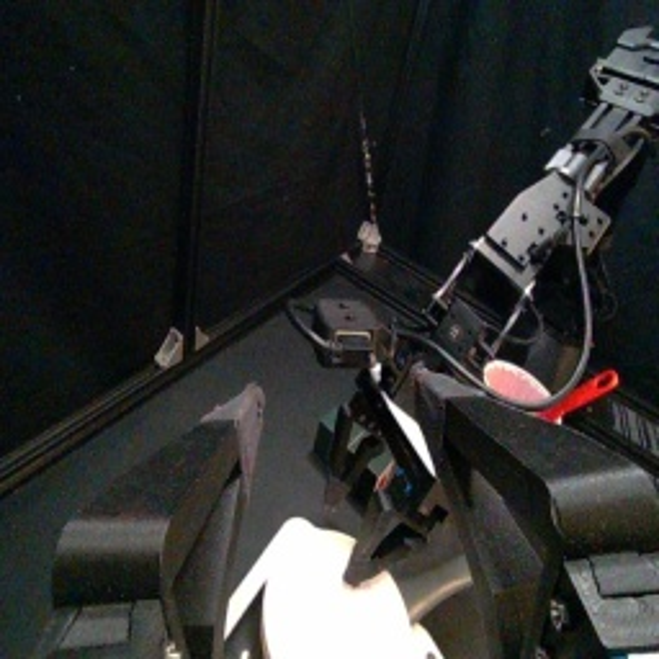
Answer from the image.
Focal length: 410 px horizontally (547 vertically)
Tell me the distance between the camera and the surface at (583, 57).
30.7 inches
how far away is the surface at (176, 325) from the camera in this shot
21.4 inches
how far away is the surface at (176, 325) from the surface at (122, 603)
19.9 inches
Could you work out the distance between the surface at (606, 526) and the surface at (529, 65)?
37.1 inches
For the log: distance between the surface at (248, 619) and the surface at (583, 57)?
36.3 inches
